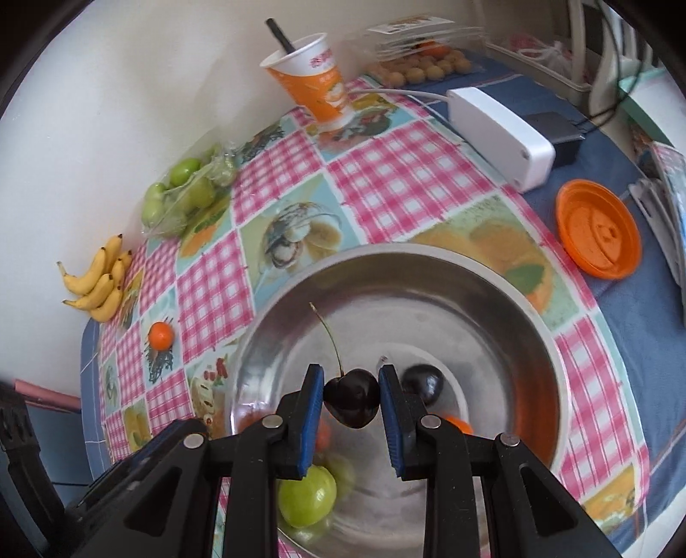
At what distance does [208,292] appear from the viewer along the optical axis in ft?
0.886

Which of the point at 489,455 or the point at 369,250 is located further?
the point at 369,250

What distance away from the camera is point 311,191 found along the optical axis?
0.822 ft

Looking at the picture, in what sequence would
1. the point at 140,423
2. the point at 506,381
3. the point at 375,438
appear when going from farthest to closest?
1. the point at 140,423
2. the point at 375,438
3. the point at 506,381

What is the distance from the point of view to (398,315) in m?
0.180

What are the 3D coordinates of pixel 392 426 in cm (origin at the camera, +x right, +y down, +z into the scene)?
(1.5, 4.3, 8.2)

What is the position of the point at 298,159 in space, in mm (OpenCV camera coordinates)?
(-59, -169, 276)

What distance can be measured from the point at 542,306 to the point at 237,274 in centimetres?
27.5

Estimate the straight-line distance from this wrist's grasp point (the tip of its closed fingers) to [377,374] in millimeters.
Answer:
53

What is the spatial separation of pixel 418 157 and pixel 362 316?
0.159 metres

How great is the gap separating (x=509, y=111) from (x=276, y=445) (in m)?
0.265

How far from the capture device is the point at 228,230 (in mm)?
285

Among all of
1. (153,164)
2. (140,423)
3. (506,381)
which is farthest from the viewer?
(153,164)

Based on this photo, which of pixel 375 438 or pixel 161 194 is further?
pixel 161 194

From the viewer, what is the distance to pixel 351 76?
303 mm

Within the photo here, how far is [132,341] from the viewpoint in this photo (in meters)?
0.327

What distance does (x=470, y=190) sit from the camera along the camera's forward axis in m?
0.188

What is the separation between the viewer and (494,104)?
151mm

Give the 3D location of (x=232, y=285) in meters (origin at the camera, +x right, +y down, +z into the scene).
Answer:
(-0.121, -0.018, 0.257)

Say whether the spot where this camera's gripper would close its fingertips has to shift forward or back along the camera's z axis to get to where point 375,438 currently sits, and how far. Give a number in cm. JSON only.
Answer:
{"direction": "forward", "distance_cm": 3.4}

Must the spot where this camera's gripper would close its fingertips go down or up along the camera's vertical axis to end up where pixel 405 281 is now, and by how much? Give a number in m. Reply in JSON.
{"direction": "up", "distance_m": 0.050}

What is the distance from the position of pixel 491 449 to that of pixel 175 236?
1.420ft

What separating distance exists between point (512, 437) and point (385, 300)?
131 millimetres

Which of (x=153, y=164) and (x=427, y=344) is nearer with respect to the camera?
(x=427, y=344)

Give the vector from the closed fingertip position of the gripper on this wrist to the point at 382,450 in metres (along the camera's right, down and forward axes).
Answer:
(0.022, 0.065, 0.029)

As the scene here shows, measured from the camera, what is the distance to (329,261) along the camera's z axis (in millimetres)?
178

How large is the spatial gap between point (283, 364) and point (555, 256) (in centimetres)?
22.6
